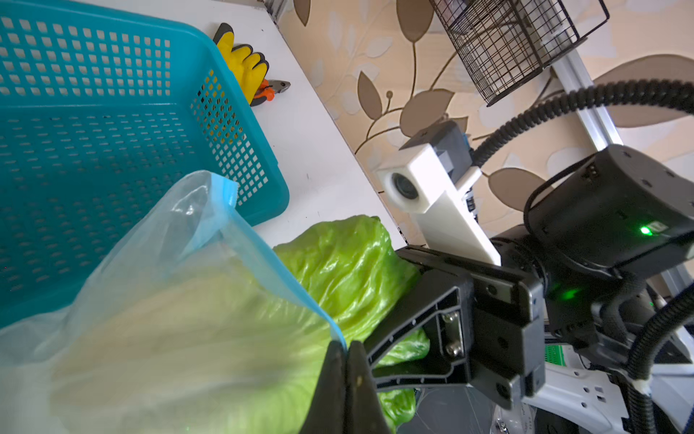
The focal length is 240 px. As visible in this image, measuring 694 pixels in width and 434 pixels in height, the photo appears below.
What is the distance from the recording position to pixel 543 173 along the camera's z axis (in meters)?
0.48

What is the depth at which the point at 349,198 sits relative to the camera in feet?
1.82

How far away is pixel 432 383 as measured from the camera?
15.6 cm

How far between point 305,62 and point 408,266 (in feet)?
2.24

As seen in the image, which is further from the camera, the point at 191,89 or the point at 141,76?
the point at 191,89

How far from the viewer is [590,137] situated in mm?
413

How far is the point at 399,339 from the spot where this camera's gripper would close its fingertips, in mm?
55

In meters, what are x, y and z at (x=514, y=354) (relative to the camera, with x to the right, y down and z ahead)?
(0.099, 0.076, 0.142)

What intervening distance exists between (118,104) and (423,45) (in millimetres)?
537

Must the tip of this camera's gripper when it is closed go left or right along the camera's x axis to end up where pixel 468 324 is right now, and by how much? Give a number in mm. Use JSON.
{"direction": "right", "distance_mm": 79}

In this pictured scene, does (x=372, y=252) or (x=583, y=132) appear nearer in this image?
(x=372, y=252)

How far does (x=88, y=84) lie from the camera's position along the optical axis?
0.29 meters

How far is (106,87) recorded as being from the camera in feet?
0.99

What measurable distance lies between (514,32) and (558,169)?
0.807ft

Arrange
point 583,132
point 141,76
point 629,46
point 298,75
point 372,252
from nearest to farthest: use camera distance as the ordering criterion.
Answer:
point 372,252 < point 141,76 < point 629,46 < point 583,132 < point 298,75

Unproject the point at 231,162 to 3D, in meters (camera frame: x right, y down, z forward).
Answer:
(-0.170, -0.074, 0.360)

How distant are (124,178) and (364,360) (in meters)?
0.37

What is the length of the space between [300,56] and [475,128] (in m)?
0.49

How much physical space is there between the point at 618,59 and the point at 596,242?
39.6 centimetres

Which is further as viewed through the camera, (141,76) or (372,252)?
(141,76)

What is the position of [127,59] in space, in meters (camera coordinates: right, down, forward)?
(-0.267, -0.179, 0.294)

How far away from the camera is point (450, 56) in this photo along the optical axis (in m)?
0.49

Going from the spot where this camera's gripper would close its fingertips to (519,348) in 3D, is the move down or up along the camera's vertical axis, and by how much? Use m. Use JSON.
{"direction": "down", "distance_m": 0.021}

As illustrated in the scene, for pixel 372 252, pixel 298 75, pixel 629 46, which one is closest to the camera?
pixel 372 252

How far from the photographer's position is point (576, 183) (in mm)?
171

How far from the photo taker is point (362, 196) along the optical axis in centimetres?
58.7

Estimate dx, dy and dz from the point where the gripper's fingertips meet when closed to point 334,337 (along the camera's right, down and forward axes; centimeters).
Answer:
(-0.5, -0.4, 0.3)
